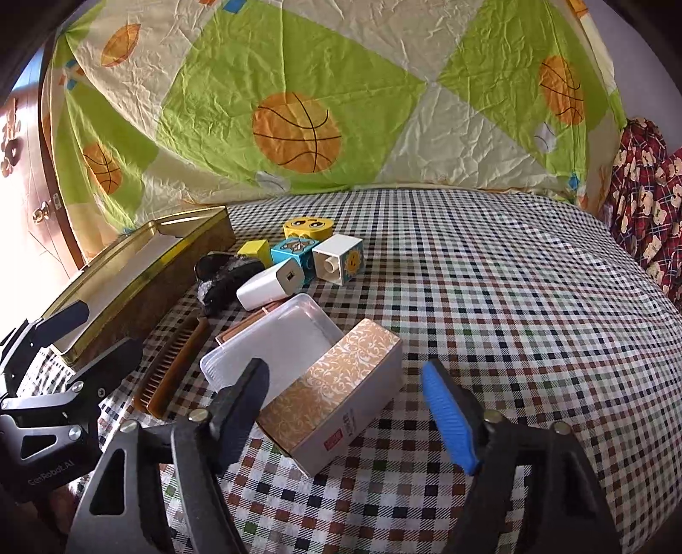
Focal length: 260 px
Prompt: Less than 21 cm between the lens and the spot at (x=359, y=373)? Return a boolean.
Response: True

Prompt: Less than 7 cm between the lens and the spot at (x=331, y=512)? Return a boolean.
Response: False

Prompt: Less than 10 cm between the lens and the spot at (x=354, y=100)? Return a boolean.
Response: False

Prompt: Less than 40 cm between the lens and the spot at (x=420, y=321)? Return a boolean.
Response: True

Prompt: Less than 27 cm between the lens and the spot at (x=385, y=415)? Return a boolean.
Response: True

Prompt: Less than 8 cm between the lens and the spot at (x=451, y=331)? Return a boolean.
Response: False

